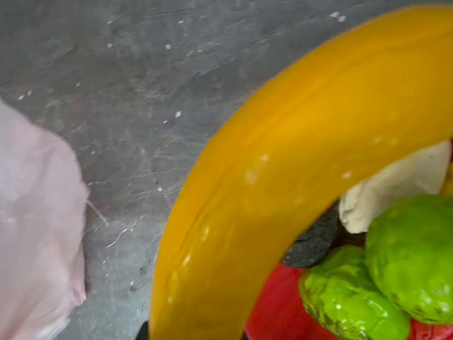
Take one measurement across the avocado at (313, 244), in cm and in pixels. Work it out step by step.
Physical size: about 5.1 cm
Edges: (290, 266), (339, 221)
Apparent size = sqrt((339 - 290)^2 + (266 - 221)^2) = 67 px
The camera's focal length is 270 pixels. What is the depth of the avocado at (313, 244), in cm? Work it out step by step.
Distance from the camera = focal length * physical size / apparent size = 270 * 5.1 / 67 = 20.6 cm
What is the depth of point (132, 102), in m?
0.302
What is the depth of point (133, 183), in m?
0.303
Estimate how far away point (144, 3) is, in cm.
29.7
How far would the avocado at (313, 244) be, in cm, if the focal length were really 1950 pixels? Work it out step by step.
Distance from the camera = focal length * physical size / apparent size = 1950 * 5.1 / 67 = 148.4 cm
